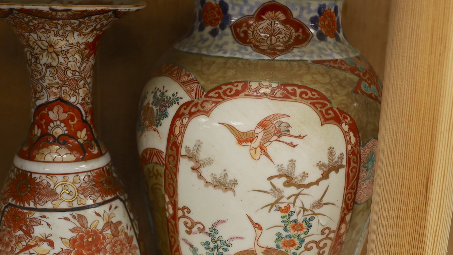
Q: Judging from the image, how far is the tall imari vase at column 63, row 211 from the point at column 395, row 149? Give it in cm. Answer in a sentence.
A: The estimated distance from the point at column 395, row 149 to the tall imari vase at column 63, row 211 is 25.6 cm.
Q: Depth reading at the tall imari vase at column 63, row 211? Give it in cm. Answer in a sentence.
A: Looking through the camera, the tall imari vase at column 63, row 211 is about 70.4 cm away.
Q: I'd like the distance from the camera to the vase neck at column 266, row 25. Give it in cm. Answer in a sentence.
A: The camera's distance to the vase neck at column 266, row 25 comes out to 70.1 cm.
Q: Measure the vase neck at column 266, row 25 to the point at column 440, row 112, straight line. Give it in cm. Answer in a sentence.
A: From the vase neck at column 266, row 25 to the point at column 440, row 112 it is 16.3 cm.
